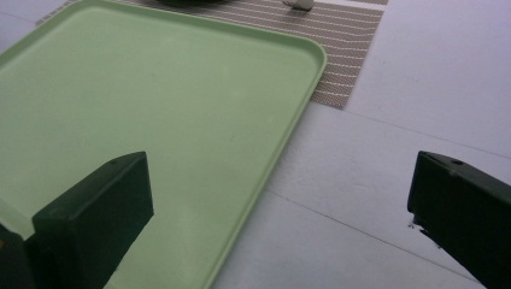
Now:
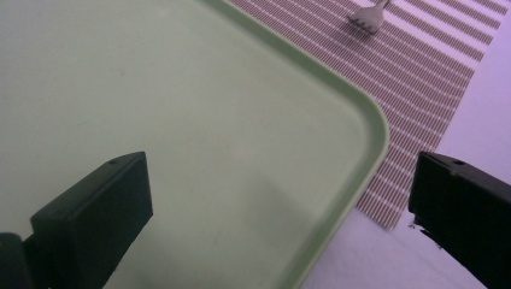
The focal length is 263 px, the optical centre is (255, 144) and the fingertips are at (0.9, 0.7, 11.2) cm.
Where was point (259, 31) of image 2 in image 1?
[232, 29]
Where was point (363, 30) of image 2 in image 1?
[302, 11]
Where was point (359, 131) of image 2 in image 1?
[309, 63]
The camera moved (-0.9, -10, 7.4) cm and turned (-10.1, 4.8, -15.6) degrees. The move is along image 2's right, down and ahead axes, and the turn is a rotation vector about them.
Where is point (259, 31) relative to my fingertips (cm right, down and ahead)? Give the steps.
Match in image 1: (232, 29)
Lens distortion: small
With the camera's turn undone = (232, 29) rotated by (10.1, -4.8, 15.6) degrees = (248, -37)
Parallax in y = -37 - 31 = -68 px
Pixels from centre = -37 - 144 = -181 px
Depth = (focal length * move down - pixels from centre * move ahead) / parallax = (263 * (-10) - (-181) * 7.4) / (-68) = (-2630 - (-1339.4)) / (-68) = -1290.6 / (-68) = 19.0 cm
Right of the camera = (x - centre x) * depth / focal length = (259 - 255) * 19.0 / 263 = 0.3 cm
Down from the camera = (y - centre y) * depth / focal length = (31 - 144) * 19.0 / 263 = -8.2 cm
Offset = (right, down, depth) - fingertips = (0.3, -8.2, 19.0) - (0.9, 0.7, 11.2) = (-0.6, -8.9, 7.8) cm
If I closed now, would that point be between the fingertips? no
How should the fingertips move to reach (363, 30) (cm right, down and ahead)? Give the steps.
Match in image 1: (302, 11)
Lens distortion: small
With the camera's turn undone = (302, 11) rotated by (10.1, -4.8, 15.6) degrees = (327, -33)
Parallax in y = -33 - 30 = -63 px
Pixels from centre = -33 - 144 = -177 px
Depth = (focal length * move down - pixels from centre * move ahead) / parallax = (263 * (-10) - (-177) * 7.4) / (-63) = (-2630 - (-1309.8)) / (-63) = -1320.2 / (-63) = 21.0 cm
Right of the camera: about 8.8 cm
Down from the camera: about -9.1 cm
Offset = (right, down, depth) - fingertips = (8.8, -9.1, 21.0) - (0.9, 0.7, 11.2) = (7.9, -9.8, 9.8) cm
If I closed now, would that point be between the fingertips? no
